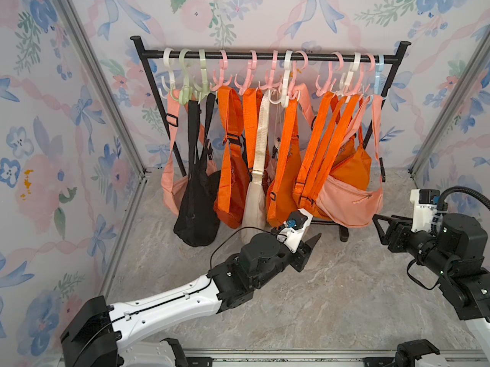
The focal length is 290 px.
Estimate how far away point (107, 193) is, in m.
1.021
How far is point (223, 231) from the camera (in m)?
1.039
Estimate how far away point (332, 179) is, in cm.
95.1
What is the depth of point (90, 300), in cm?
43.9
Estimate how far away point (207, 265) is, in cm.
95.9
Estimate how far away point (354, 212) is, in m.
0.964
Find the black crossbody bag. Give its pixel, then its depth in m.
(196, 216), 0.843 m
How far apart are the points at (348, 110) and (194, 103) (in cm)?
40.2
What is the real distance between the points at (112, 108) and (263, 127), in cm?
58.4
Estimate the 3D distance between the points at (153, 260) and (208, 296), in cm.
53.2
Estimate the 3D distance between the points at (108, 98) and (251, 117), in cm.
54.1
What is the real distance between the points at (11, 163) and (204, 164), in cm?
45.4
